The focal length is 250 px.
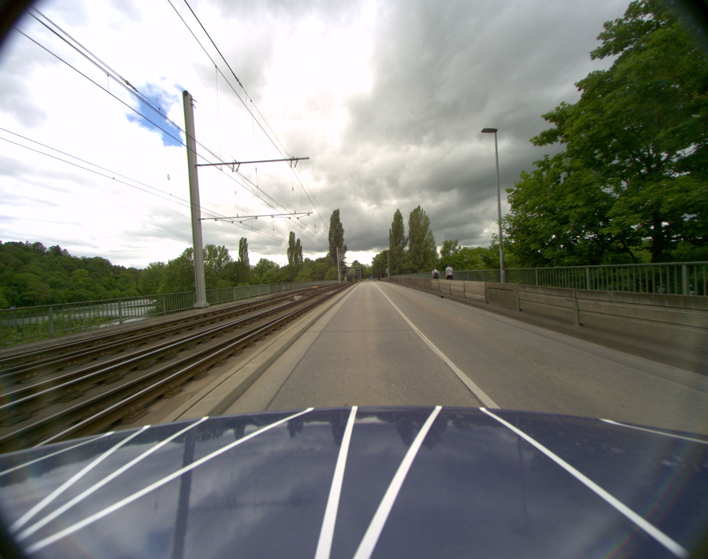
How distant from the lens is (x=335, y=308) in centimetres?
1237

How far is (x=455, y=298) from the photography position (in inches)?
484

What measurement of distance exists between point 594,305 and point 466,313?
159 inches

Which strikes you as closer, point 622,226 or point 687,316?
point 687,316

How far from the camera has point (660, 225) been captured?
9.53m

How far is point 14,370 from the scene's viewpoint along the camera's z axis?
531cm

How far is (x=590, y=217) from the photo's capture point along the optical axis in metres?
8.46

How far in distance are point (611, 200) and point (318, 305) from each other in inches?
502

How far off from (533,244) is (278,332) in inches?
414

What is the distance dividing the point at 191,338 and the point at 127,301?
4616 millimetres

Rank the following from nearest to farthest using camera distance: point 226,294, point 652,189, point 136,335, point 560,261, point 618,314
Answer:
point 618,314
point 652,189
point 136,335
point 560,261
point 226,294

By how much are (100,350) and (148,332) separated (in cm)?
169

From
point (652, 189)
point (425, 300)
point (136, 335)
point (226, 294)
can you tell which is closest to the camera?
point (652, 189)

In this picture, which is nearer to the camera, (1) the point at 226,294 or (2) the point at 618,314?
(2) the point at 618,314

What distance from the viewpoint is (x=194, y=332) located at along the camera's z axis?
8.44 metres

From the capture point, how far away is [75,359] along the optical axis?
548cm

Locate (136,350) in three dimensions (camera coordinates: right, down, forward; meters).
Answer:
(-5.71, 1.78, 6.50)

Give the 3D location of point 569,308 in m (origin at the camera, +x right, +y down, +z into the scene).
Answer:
(4.82, 0.59, 5.59)

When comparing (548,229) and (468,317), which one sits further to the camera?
(548,229)

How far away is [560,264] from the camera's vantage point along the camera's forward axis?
9.47m

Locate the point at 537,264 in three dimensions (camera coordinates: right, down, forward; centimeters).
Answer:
(943, -94, 1287)

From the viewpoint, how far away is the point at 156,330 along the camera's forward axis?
8.87 metres

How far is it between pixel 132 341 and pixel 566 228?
49.7 ft
